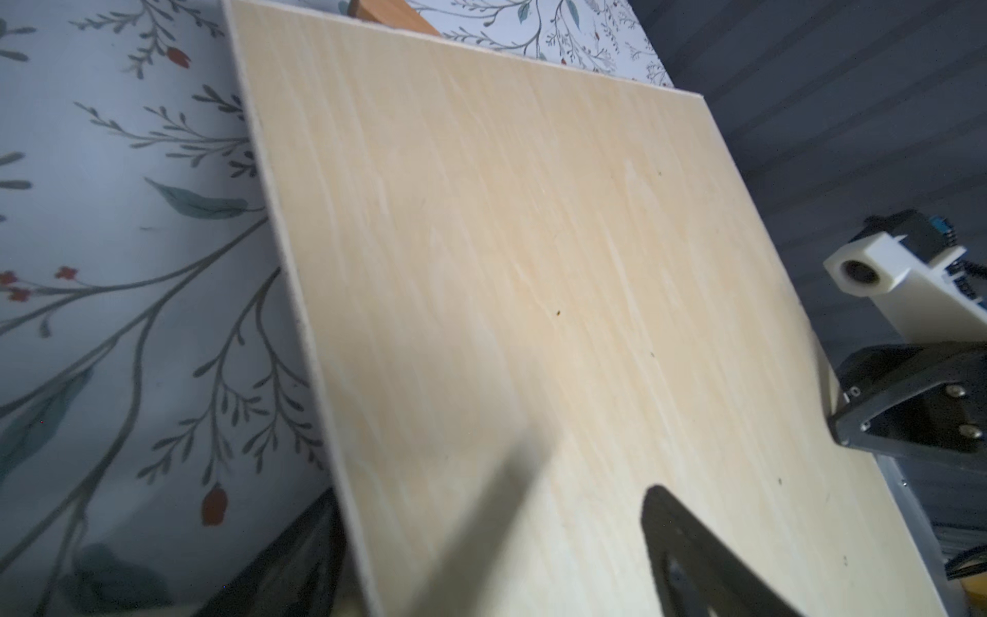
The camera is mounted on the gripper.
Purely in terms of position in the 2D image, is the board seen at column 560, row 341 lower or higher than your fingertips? Higher.
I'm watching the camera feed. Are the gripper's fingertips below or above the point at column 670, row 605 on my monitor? Above.
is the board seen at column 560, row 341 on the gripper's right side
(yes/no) Yes.
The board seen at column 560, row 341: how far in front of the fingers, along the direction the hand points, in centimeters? 4.9
